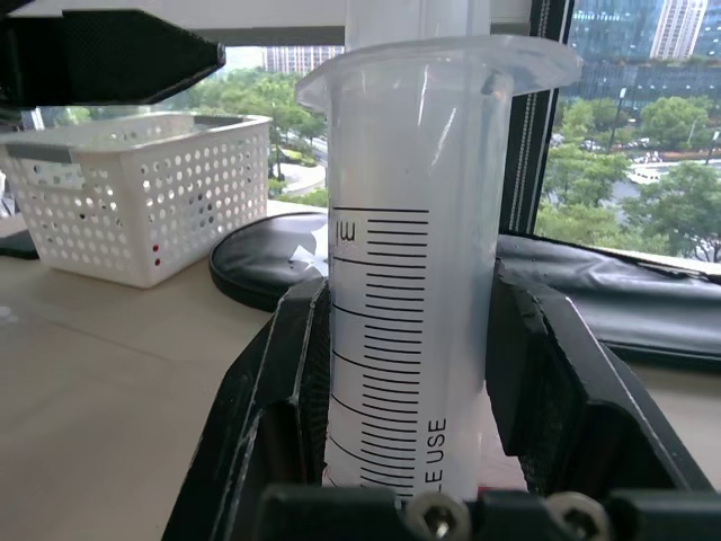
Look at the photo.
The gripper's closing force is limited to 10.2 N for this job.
Is point (379, 169) further away from the camera than point (676, 281)?
No
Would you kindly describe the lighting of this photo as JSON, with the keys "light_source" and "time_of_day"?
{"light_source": "daylight through the window", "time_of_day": "daytime"}
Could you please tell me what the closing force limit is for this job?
The closing force is limited to 10.2 N.
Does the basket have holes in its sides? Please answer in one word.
Yes
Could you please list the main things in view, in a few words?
Syringe, black gripper, white basket, window, trees, buildings
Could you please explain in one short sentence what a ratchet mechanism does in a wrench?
It lets the wrench turn a fastener in one direction while the handle swings back freely in the other.
what depth is the syringe barrel at (394, 258) at
No need to be exact.
8 centimetres
